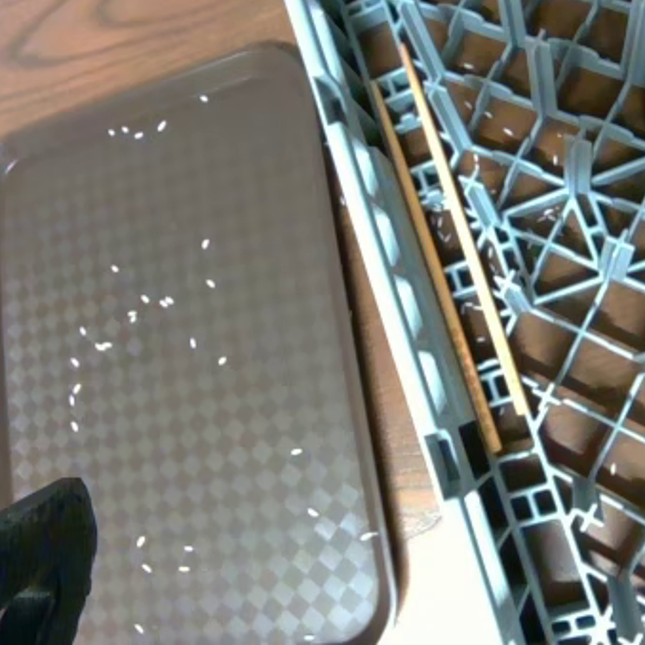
**Along the approach direction, how far must the gripper still advance to reach the brown tray @ x=164, y=332 (inches)? Just the number.**
12.3

**State the lateral offset of the brown tray @ x=164, y=332 with respect to the gripper tips. [inches]**
left 6.5

